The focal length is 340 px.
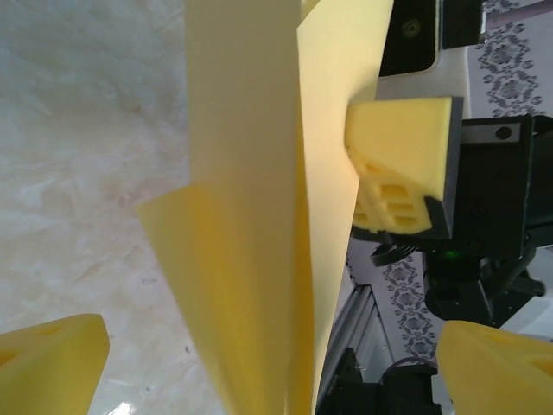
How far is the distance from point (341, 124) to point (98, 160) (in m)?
0.22

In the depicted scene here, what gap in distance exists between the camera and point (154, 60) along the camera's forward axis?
1.107 ft

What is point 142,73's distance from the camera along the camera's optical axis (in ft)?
1.05

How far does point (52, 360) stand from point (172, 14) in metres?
0.40

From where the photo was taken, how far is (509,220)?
0.14 m

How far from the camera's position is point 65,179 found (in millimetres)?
235

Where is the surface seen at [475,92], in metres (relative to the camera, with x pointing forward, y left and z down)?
(0.574, -0.349, -0.202)

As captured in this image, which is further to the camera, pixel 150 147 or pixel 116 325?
pixel 150 147

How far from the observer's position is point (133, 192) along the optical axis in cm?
28.1

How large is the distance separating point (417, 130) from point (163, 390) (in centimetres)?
26.2

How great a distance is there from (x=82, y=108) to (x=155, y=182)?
0.268ft

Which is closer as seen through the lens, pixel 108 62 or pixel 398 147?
pixel 398 147

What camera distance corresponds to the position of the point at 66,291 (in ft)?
0.72

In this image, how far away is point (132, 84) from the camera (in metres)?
0.31

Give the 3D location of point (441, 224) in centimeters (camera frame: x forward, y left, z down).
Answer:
(12.2, -6.1, 0.5)

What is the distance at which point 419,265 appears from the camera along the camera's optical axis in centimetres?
68.0

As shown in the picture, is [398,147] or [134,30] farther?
[134,30]
